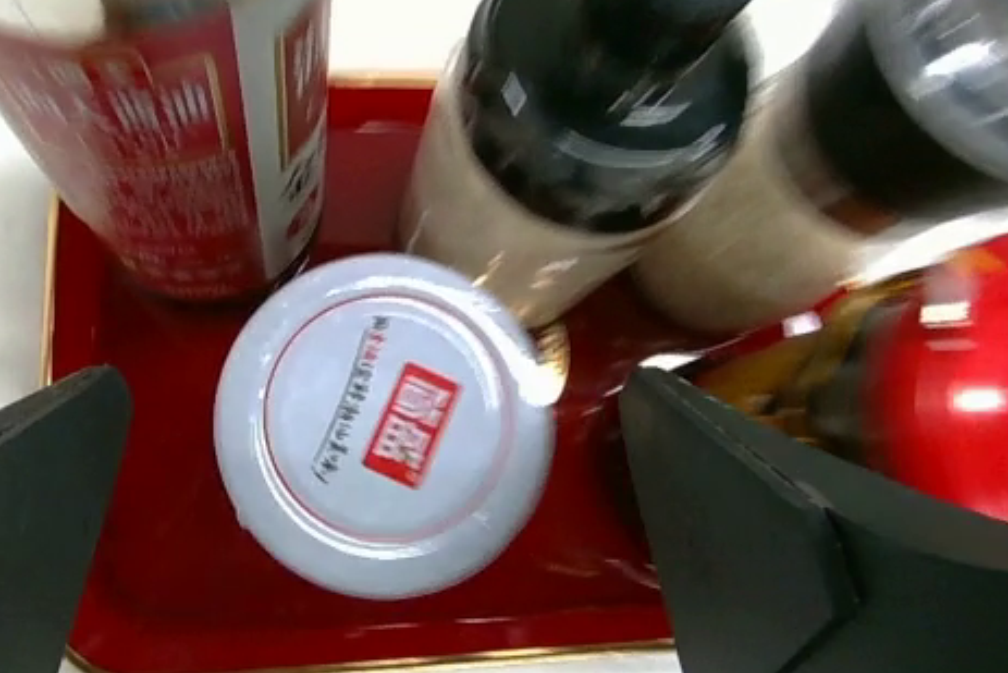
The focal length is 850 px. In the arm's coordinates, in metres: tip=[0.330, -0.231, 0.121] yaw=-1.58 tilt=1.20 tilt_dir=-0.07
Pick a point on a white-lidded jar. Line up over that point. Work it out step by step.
White-lidded jar: pixel (386, 395)
Spot straight below the gripper: (367, 392)
Offset right in the image: about 0.003 m
Offset up in the image: about 0.000 m
Image right, in the arm's axes = (cos(yaw), sin(yaw)) = (cos(-1.58), sin(-1.58)) = (-0.009, -1.000)
Image up, in the arm's axes = (-sin(yaw), cos(yaw)) = (1.000, -0.009)
Move = offset right * image right + offset up * image up = 0.003 * (-0.009, -1.000) + 0.000 * (1.000, -0.009) = (0.000, -0.003) m
Goal = tip + move = (0.330, -0.231) + (0.000, -0.003) = (0.330, -0.234) m
Length of the move = sqrt(0.000^2 + (-0.003)^2) = 0.003 m
Lined up before the move (within 0.02 m)? 0.003 < 0.02, so yes
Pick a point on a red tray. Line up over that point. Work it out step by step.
Red tray: pixel (188, 602)
Spot straight below the gripper: (367, 392)
Offset right in the image: about -0.036 m
Offset up in the image: about -0.039 m
Image right, in the arm's axes = (cos(yaw), sin(yaw)) = (cos(-1.58), sin(-1.58)) = (-0.009, -1.000)
Image up, in the arm's axes = (-sin(yaw), cos(yaw)) = (1.000, -0.009)
Move = offset right * image right + offset up * image up = -0.036 * (-0.009, -1.000) + (-0.039) * (1.000, -0.009) = (-0.039, 0.036) m
Goal = tip + move = (0.330, -0.231) + (-0.039, 0.036) = (0.291, -0.195) m
Length of the move = sqrt((-0.039)^2 + 0.036^2) = 0.053 m
Lined up before the move (within 0.02 m)? 0.053 >= 0.02, so no
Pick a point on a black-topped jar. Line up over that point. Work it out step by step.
Black-topped jar: pixel (591, 101)
Spot straight below the gripper: (367, 392)
Offset right in the image: about 0.038 m
Offset up in the image: about 0.051 m
Image right, in the arm's axes = (cos(yaw), sin(yaw)) = (cos(-1.58), sin(-1.58)) = (-0.009, -1.000)
Image up, in the arm's axes = (-sin(yaw), cos(yaw)) = (1.000, -0.009)
Move = offset right * image right + offset up * image up = 0.038 * (-0.009, -1.000) + 0.051 * (1.000, -0.009) = (0.051, -0.038) m
Goal = tip + move = (0.330, -0.231) + (0.051, -0.038) = (0.381, -0.269) m
Length of the move = sqrt(0.051^2 + (-0.038)^2) = 0.064 m
Lined up before the move (within 0.02 m)? 0.064 >= 0.02, so no
